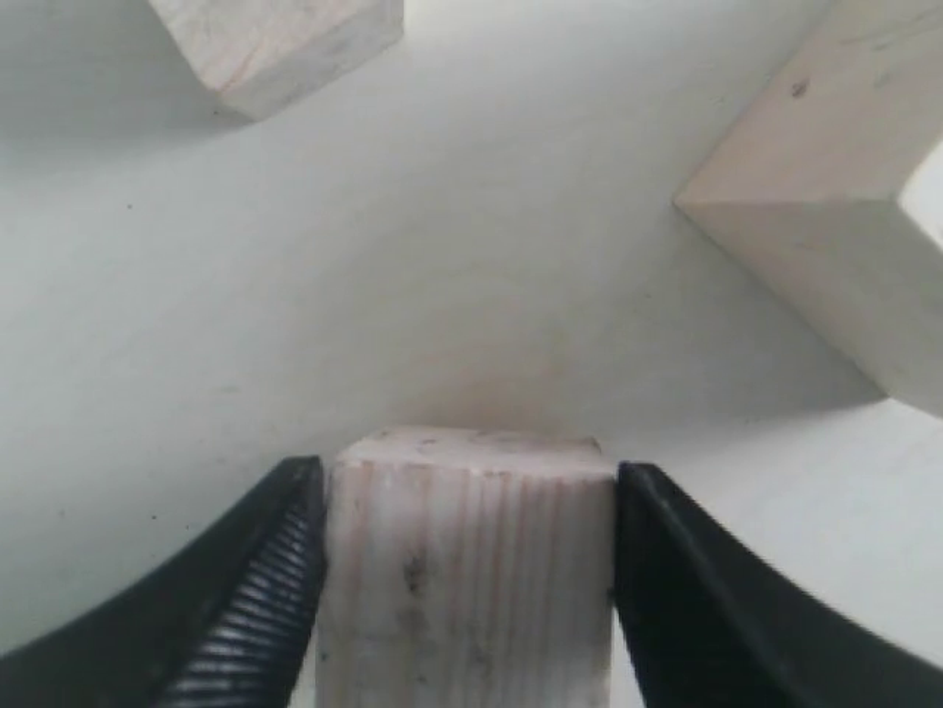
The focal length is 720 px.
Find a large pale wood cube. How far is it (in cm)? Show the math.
Location: (466, 596)
Edge pixels: (330, 567), (612, 567)
Size in the image = 612 − 330 = 282 px
Physical size ≈ 4.4 cm
Depth = focal length × physical size / size in the image = 720 × 4.4 / 282 = 11.2 cm
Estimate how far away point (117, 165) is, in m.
0.160
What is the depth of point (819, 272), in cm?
14.1
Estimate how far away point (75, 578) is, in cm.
17.4
